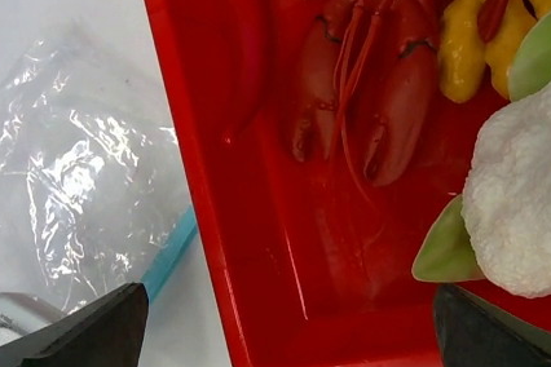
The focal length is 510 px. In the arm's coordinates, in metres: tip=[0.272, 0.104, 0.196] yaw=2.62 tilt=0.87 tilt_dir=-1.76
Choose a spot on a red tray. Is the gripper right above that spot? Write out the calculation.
Red tray: at (324, 308)
Spot straight below the gripper: (396, 242)
Error right in the picture ≈ -0.048 m
Error up in the picture ≈ -0.045 m
Picture right, in the arm's axes = (cos(yaw), sin(yaw)) = (cos(2.62), sin(2.62)) = (-0.867, 0.498)
Picture up, in the arm's axes = (-sin(yaw), cos(yaw)) = (-0.498, -0.867)
Move = error right × picture right + error up × picture up = -0.048 × (-0.867, 0.498) + (-0.045) × (-0.498, -0.867) = (0.064, 0.015) m
Target = tip + move = (0.272, 0.104) + (0.064, 0.015) = (0.336, 0.119) m
Distance to move = √(0.064² + 0.015²) = 0.066 m
Lined up (within 0.02 m)? 0.066 ≥ 0.02, so no
